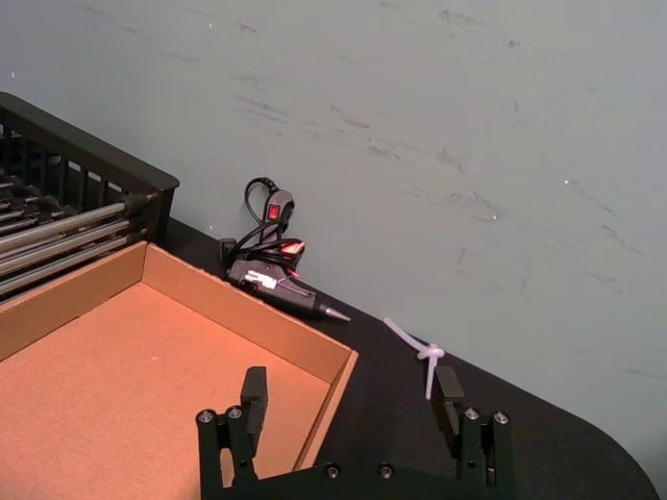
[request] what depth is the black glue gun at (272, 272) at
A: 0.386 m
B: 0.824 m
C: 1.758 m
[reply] A
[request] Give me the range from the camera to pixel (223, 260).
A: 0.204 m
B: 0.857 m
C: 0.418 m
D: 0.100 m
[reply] C
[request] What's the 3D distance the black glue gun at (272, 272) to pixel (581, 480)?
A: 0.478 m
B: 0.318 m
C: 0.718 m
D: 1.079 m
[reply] B
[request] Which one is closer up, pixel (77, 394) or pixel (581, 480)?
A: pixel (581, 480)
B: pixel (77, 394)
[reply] B
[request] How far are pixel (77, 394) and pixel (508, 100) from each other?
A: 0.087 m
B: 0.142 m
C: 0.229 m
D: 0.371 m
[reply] D
